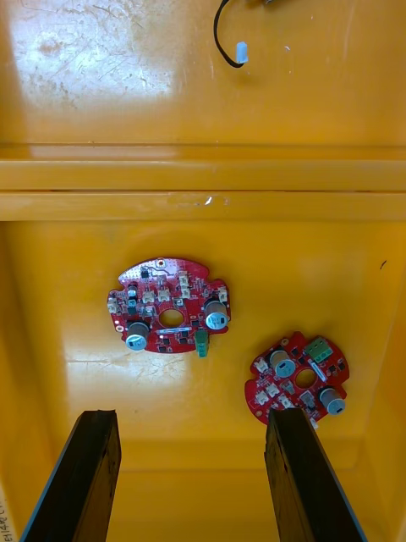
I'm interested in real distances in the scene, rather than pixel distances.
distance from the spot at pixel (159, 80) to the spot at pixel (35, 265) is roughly 159 millimetres
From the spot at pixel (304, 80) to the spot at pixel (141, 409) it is 291 millimetres.
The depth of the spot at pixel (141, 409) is 303 millimetres.
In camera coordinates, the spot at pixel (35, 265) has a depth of 252 millimetres.
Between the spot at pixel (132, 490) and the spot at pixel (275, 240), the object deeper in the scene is the spot at pixel (132, 490).
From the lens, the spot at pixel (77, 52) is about 202 millimetres away.
